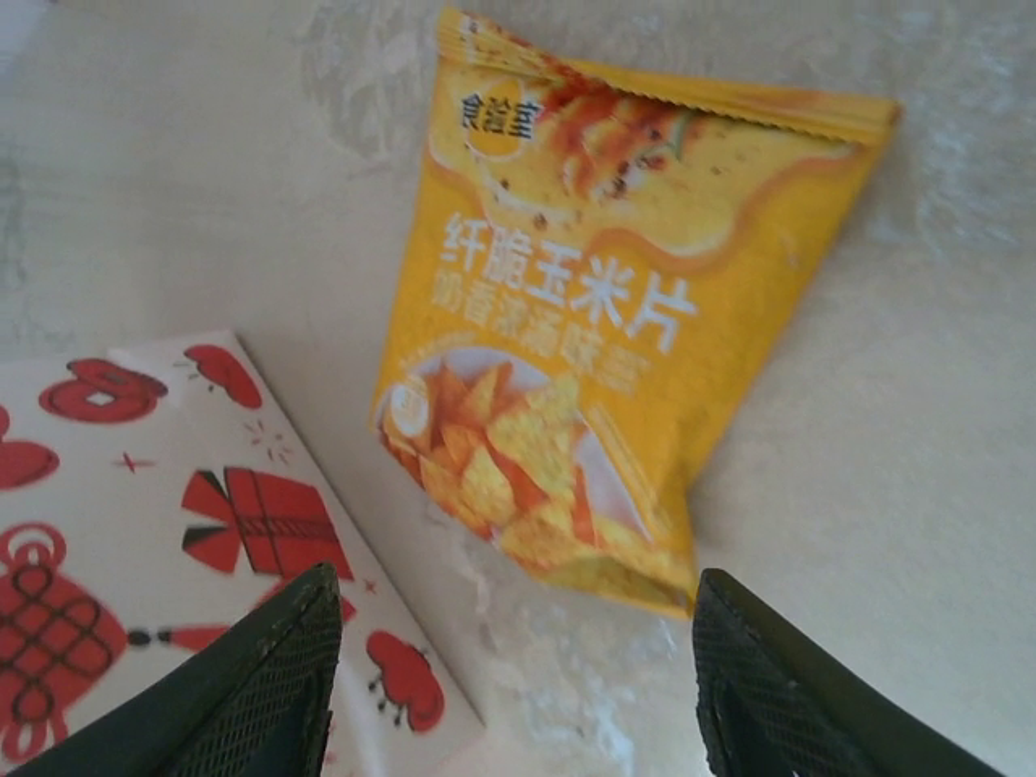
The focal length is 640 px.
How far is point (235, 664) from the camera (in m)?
0.066
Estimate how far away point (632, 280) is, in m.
0.154
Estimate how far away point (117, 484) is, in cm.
20.2
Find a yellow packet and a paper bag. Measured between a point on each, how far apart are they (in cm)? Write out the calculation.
Yellow packet: pixel (617, 373), depth ~ 15.6 cm
Paper bag: pixel (162, 470), depth ~ 21.6 cm
Gap across the image ~ 14.9 cm
Depth gap = 21.6 - 15.6 = 6.0 cm
Total distance = sqrt(gap across the image**2 + depth gap**2) = sqrt(14.9**2 + 6.0**2) = 16.1 cm
